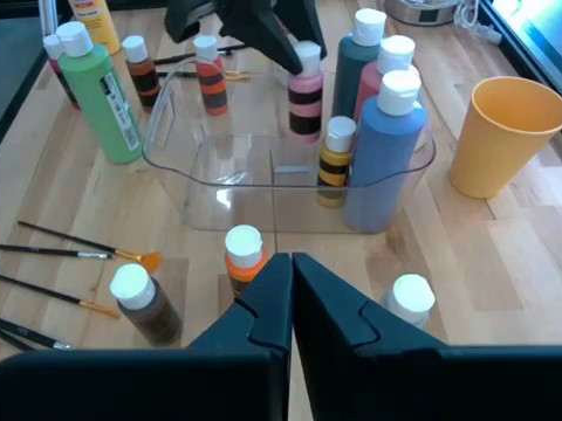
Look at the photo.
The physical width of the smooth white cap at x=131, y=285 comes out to 1.2 in.
